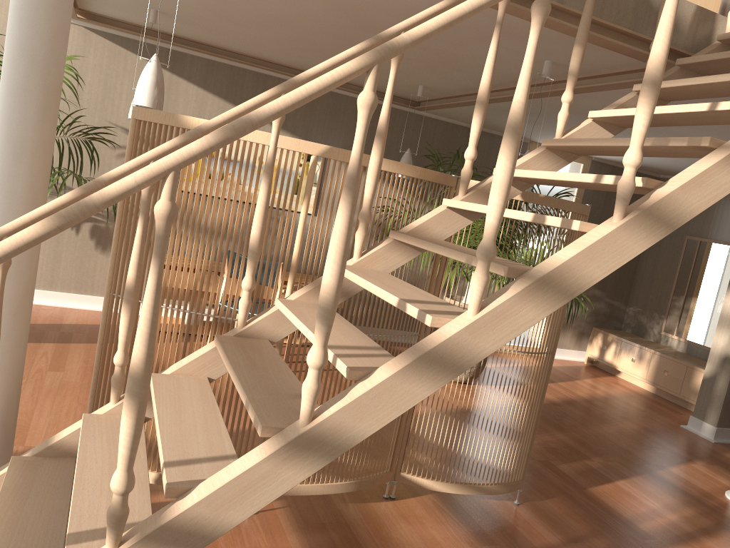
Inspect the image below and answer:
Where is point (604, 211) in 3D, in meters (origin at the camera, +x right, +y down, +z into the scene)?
(2.83, -0.74, 7.49)

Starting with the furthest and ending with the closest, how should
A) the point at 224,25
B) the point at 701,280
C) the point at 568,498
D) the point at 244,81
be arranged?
the point at 701,280 > the point at 244,81 > the point at 224,25 > the point at 568,498

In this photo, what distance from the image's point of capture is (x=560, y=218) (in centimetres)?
194

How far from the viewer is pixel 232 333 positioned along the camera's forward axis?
2.46m

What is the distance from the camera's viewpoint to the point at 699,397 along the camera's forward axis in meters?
5.60

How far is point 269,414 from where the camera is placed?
171cm

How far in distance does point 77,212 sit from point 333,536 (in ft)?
6.45

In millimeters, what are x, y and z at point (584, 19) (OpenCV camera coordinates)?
(957, -1106, 2752)

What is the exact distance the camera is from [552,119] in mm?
5345

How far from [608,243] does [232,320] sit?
4.98ft

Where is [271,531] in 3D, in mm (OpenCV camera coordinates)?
(-399, 1098, 2694)

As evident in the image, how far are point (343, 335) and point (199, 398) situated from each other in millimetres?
569

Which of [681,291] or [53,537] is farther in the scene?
[681,291]

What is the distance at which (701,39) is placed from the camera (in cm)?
316

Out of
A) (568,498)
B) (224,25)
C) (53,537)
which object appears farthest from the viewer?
(224,25)

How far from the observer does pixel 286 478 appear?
1601mm

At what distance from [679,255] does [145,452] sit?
22.4ft

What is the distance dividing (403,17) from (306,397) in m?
2.63

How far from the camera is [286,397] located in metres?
1.88

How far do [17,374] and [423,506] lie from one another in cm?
196

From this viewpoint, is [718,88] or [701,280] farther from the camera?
[701,280]

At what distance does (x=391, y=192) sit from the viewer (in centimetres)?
647

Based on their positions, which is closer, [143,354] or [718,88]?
[143,354]
